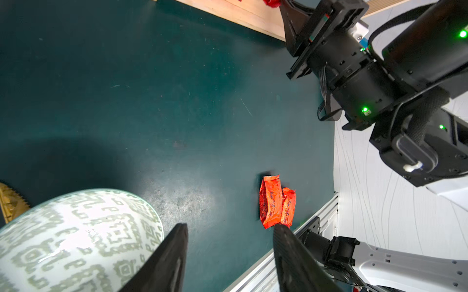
The arm's lateral step to align the jaws with the patterned bowl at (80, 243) is 14.5 cm left.
The patterned bowl lies ahead of the gripper tips, along the gripper axis, by 3.6 cm.
For pointing at the patterned bowl, the required shift in the wrist image is down.
